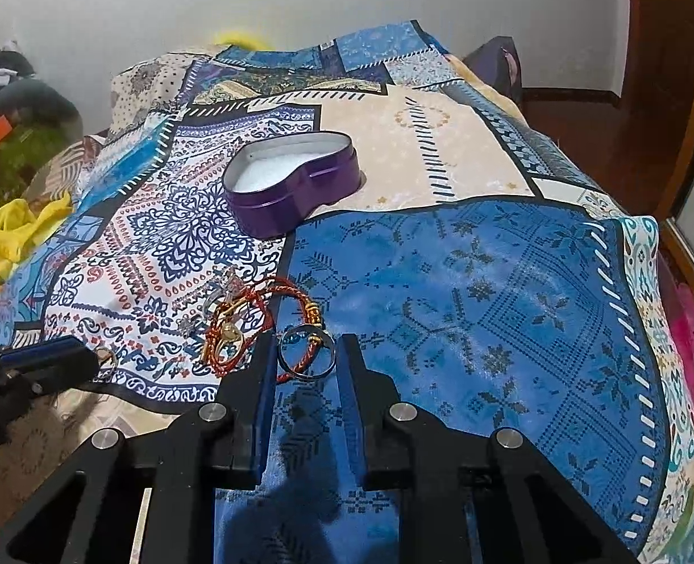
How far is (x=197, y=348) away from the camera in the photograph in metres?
0.170

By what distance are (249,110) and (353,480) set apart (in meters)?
0.370

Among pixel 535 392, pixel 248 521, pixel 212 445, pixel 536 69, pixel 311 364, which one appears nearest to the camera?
pixel 212 445

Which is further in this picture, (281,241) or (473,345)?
(281,241)

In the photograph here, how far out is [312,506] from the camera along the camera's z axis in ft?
0.362

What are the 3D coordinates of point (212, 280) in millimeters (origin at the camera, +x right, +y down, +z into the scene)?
(-84, 0, 210)

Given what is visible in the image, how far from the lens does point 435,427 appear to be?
0.076 metres

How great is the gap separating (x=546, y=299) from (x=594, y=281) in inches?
1.39

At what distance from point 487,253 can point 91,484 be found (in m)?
0.179

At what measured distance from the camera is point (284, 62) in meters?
0.724

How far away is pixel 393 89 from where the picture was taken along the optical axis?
1.204 ft

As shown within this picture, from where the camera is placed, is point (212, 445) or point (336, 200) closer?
point (212, 445)

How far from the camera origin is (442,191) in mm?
223

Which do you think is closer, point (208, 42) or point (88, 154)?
point (88, 154)

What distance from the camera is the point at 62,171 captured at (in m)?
0.830

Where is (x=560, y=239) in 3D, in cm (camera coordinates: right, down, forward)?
(11.3, -2.0, 15.9)

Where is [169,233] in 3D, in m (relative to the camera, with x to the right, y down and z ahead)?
(-0.129, -0.035, 0.231)

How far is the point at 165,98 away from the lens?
0.522 meters

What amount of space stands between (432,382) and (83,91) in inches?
75.65

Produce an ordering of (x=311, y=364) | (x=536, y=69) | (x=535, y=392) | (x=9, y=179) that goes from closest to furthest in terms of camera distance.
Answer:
1. (x=535, y=392)
2. (x=311, y=364)
3. (x=9, y=179)
4. (x=536, y=69)

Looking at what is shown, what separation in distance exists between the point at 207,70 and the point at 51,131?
1372 millimetres

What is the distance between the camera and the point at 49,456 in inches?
4.41

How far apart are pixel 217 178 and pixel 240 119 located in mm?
97
